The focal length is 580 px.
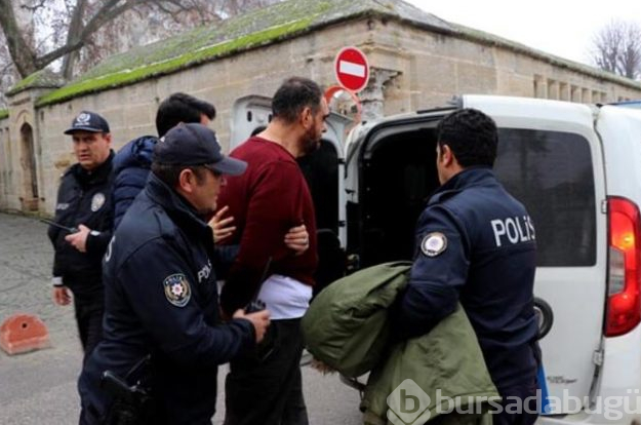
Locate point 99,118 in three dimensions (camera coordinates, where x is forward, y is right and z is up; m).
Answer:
(3.28, -1.26, 0.54)

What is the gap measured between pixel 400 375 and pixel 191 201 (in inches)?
36.9

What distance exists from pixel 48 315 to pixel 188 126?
5.41 m

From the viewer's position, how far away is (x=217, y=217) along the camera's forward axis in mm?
2392

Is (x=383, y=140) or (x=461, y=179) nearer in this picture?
(x=461, y=179)

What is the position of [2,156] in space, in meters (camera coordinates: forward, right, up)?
(16.59, -9.20, 1.62)

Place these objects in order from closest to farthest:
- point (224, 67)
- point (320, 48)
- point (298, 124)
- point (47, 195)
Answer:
point (298, 124), point (320, 48), point (224, 67), point (47, 195)

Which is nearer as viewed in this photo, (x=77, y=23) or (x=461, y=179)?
(x=461, y=179)

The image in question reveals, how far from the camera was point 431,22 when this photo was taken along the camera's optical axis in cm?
784

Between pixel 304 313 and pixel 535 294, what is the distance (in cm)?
109

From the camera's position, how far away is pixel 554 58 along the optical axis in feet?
36.0

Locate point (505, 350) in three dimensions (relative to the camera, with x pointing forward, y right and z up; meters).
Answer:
(2.11, 0.66, -0.50)

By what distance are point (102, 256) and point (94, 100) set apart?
1008cm

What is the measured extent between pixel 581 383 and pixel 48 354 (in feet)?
14.6

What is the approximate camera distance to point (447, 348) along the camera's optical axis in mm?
1958

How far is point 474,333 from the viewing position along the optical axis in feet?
6.63

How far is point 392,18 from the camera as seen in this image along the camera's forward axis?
23.4 ft

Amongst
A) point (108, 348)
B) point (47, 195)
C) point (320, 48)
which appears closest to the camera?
point (108, 348)

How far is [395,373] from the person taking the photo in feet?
6.65

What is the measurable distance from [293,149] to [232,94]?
6.47 metres

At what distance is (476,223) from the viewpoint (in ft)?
6.74

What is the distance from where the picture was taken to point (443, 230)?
2.03m

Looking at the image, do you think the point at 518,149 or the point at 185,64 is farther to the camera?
the point at 185,64
